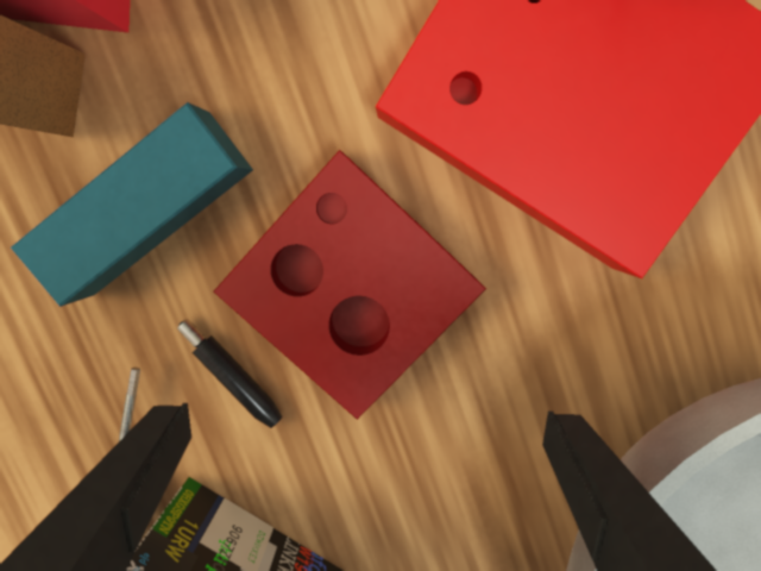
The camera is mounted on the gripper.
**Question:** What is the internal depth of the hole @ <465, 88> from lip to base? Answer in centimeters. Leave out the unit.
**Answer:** 1.0

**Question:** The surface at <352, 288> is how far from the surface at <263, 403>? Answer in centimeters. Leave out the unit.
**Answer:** 5.8

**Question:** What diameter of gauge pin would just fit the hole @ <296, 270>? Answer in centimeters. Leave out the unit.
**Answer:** 1.8

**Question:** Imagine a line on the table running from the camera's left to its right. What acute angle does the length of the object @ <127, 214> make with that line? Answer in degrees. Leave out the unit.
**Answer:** 37

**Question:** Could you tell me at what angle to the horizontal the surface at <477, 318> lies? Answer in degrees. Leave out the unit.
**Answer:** 0

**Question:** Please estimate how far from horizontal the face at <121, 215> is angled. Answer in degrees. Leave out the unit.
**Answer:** 0

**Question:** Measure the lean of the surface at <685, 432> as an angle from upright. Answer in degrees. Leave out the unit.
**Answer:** 12

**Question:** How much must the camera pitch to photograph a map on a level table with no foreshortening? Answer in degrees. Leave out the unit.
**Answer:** 9

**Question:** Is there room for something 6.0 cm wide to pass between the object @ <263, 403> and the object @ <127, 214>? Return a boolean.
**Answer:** False

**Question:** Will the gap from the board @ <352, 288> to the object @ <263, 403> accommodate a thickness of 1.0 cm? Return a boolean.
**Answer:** True

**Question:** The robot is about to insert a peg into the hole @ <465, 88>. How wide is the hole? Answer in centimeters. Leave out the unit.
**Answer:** 1.0

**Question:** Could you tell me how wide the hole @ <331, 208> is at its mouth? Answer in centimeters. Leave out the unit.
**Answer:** 1.0

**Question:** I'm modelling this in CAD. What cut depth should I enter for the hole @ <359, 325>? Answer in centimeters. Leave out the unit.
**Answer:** 1.2

